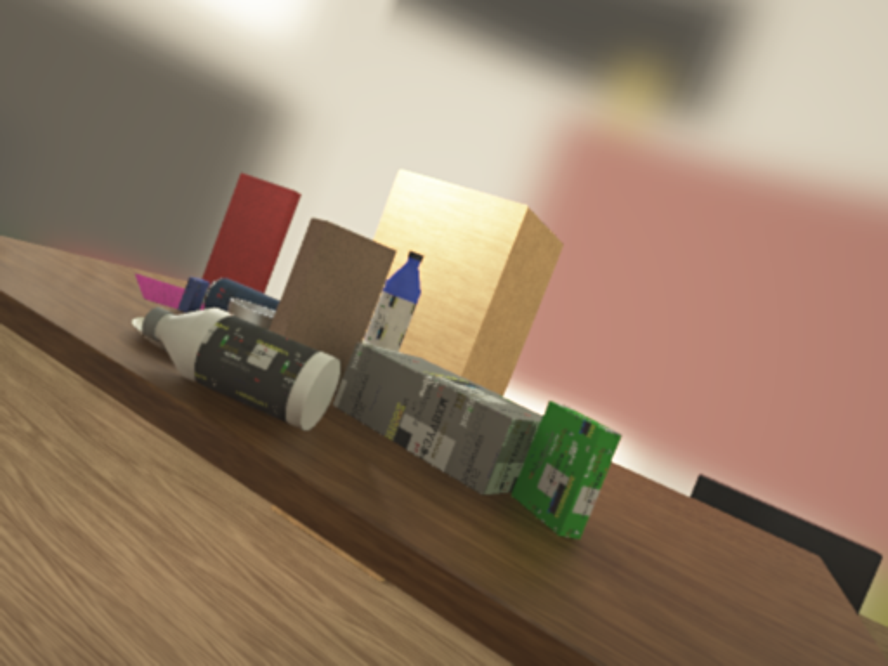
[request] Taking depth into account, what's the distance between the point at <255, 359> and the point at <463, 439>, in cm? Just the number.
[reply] 20.5
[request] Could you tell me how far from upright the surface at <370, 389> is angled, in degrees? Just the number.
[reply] 0
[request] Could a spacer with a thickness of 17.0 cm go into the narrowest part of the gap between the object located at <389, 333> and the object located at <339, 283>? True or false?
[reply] true
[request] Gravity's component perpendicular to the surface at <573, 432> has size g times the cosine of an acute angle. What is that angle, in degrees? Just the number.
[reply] 90
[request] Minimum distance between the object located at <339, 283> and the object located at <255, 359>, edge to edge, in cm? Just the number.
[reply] 10.4
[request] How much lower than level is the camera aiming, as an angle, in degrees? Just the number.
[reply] 3
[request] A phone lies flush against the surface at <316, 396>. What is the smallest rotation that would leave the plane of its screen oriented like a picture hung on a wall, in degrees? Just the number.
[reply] 1
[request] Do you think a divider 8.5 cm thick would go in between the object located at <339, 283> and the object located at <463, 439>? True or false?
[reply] false
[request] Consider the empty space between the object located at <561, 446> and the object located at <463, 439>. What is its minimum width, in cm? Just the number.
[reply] 0.5
